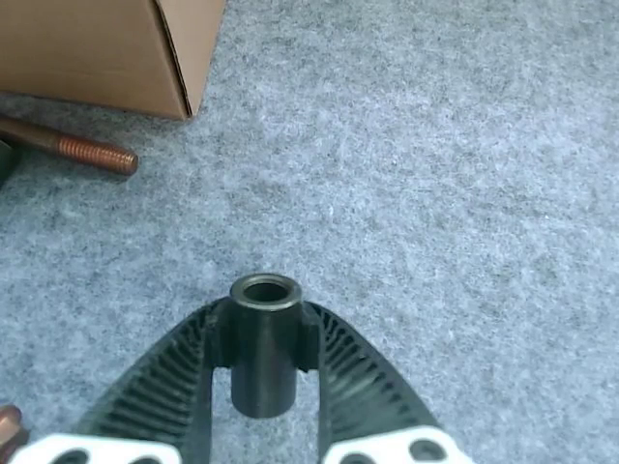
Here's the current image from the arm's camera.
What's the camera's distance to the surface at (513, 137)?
The camera is 17.9 centimeters from the surface at (513, 137).
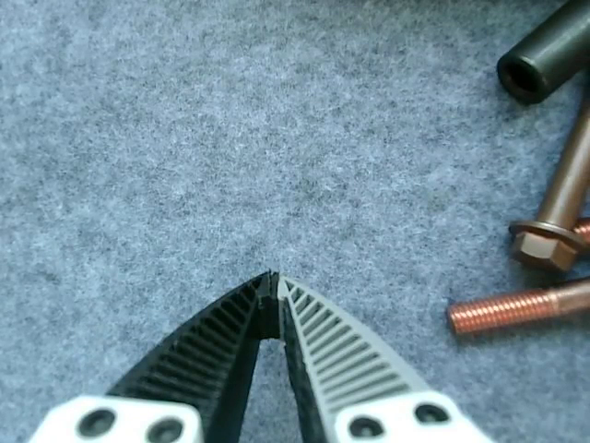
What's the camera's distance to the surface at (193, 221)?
The camera is 13.0 centimeters from the surface at (193, 221).
